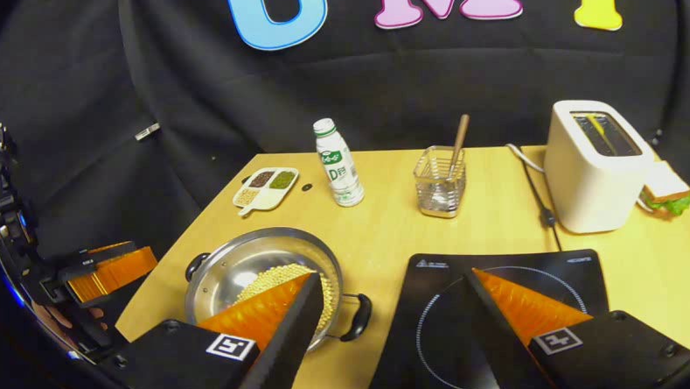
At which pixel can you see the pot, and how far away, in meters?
(233,267), 0.471 meters

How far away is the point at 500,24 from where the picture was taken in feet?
1.595

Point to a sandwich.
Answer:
[665, 190]

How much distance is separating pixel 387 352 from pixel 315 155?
649 mm

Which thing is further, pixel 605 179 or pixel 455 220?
pixel 455 220

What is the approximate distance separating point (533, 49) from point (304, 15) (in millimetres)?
609

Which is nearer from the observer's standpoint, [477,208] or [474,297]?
[474,297]

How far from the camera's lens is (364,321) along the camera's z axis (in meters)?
0.356

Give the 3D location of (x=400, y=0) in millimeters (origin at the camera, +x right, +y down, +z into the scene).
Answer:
(115, -521, 514)

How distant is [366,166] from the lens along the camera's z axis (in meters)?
0.707

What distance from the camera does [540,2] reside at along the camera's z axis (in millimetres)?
397

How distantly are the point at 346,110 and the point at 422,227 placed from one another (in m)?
0.483

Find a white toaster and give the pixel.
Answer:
(597, 169)

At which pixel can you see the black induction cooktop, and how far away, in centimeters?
(427, 357), 26.5 centimeters

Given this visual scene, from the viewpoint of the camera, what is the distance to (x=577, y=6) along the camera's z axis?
35.6cm

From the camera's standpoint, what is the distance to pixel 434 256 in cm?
38.3

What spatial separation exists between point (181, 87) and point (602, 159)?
1.096m

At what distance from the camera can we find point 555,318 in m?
0.077

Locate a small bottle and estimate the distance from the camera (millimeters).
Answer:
(338, 163), 535 millimeters

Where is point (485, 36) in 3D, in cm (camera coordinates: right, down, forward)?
(33.8, -43.5, 52.5)

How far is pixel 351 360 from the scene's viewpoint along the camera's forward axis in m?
0.334

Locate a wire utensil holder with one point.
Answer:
(440, 184)

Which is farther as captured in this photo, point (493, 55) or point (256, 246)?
point (493, 55)
